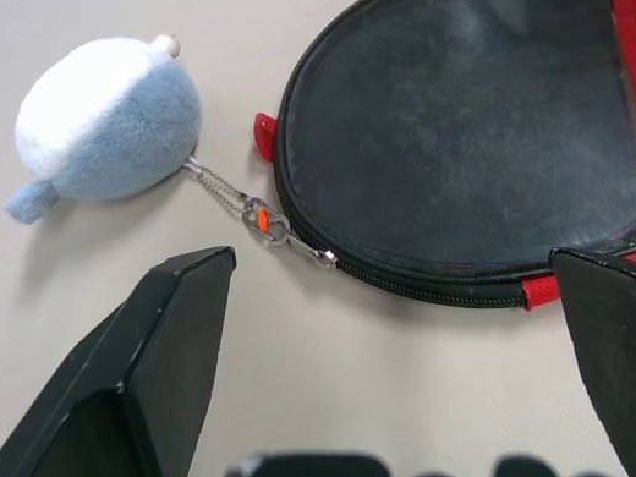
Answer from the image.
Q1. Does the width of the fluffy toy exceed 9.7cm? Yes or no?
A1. no

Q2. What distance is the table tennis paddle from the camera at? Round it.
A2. ~19cm

